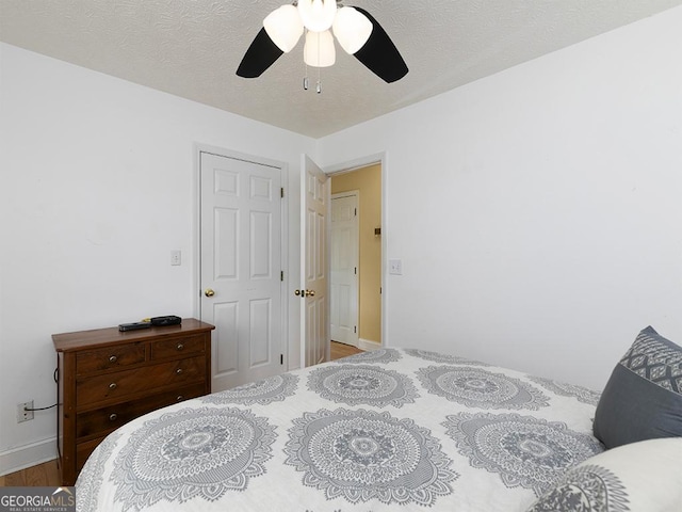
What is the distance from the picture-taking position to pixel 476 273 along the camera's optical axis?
2295mm

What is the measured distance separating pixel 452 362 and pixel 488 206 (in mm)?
1093

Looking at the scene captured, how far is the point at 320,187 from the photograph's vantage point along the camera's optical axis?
10.4ft

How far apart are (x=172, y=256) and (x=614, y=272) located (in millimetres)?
2798

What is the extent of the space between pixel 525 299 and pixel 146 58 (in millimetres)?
2709

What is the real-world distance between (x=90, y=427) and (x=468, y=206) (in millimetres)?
2635

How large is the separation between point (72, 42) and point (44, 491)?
2.28 meters

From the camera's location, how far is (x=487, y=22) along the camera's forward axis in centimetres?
171

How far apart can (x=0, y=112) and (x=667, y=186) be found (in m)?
3.51

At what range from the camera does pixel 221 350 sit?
110 inches

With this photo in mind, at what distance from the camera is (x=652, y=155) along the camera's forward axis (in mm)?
1662

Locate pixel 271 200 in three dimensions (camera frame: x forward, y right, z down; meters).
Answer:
(3.10, -0.64, -0.51)

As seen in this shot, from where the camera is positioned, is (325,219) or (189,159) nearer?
(189,159)

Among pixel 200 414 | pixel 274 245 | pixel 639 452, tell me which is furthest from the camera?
pixel 274 245

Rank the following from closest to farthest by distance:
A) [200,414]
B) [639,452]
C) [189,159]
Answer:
[639,452], [200,414], [189,159]

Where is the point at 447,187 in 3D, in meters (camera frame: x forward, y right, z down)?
(2.45, 0.77, -0.50)

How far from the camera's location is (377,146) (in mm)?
2900

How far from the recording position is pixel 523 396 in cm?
129

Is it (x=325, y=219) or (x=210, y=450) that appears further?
(x=325, y=219)

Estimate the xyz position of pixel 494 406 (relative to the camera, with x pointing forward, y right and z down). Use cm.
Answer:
(120, 55, 53)

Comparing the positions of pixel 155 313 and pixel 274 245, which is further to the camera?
pixel 274 245

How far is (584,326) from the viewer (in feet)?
6.12

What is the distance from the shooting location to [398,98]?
2545mm
